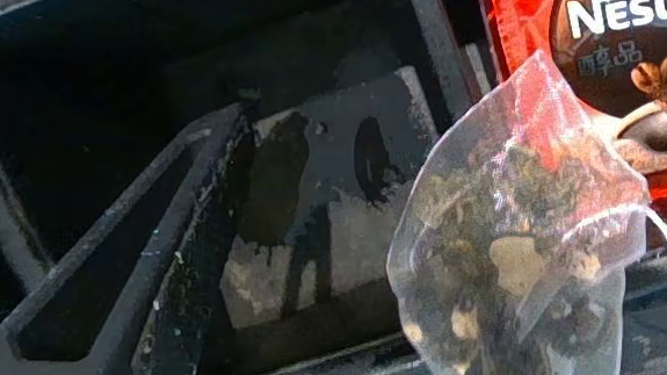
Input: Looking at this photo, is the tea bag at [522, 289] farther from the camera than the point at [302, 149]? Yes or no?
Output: no
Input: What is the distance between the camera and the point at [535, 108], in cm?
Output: 11.1
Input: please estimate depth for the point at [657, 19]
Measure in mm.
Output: 123
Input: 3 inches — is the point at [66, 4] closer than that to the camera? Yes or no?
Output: no
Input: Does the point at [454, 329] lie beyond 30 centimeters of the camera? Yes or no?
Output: no
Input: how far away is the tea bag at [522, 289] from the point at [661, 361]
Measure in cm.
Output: 9.0
